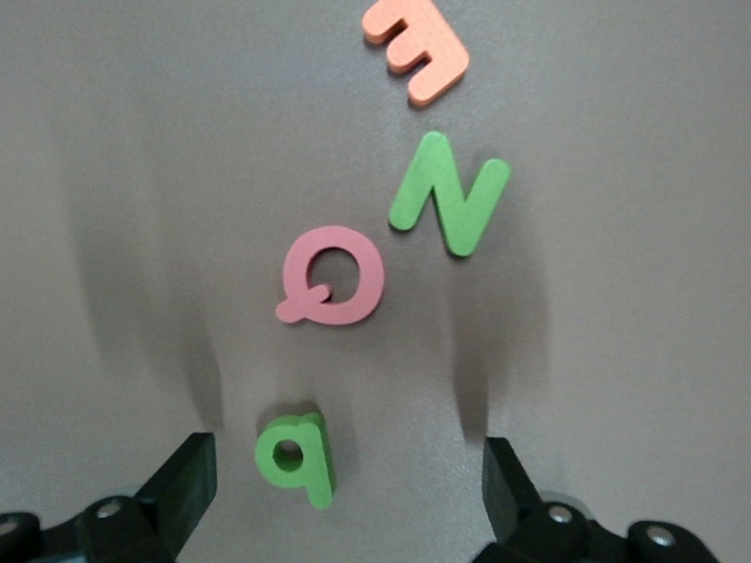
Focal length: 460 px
- the pink letter at <306, 302> width across: 0.03 m
- the green letter at <431, 175> depth value: 0.14 m
- distance from camera to the pink letter at <306, 302>: 0.15 m
